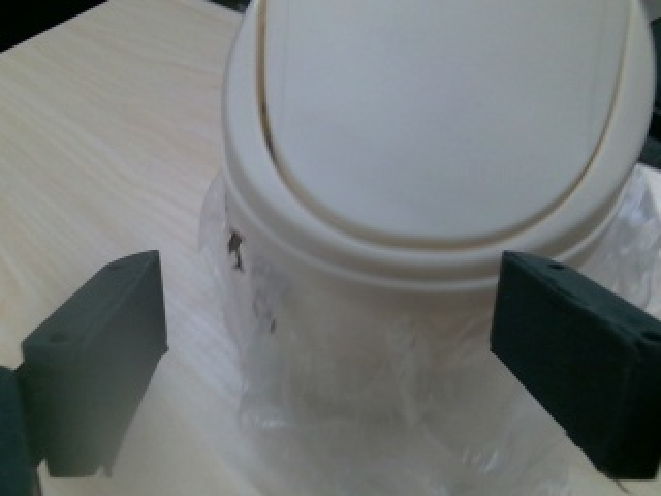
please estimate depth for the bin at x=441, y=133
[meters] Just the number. 0.125
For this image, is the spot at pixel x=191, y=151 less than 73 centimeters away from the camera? yes
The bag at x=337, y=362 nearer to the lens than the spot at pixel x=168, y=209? yes
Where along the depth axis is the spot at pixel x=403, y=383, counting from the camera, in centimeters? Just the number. 16.1
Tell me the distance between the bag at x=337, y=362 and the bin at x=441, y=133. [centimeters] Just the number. 8.6
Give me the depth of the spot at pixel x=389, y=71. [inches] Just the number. 5.0
